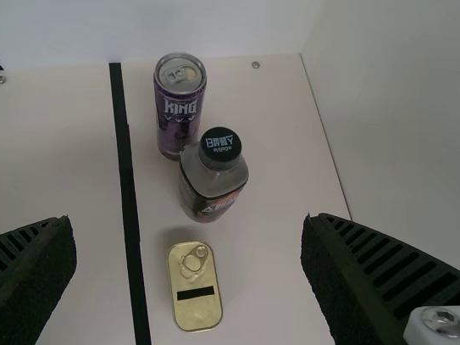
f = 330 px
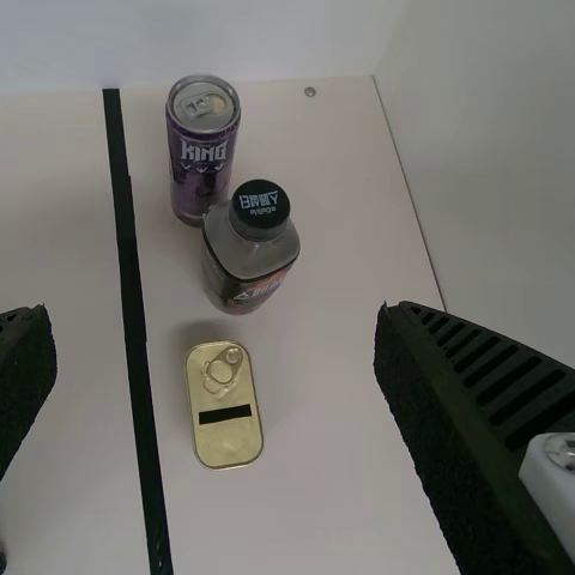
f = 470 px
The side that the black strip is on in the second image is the left.
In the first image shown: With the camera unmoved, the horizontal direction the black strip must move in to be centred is right.
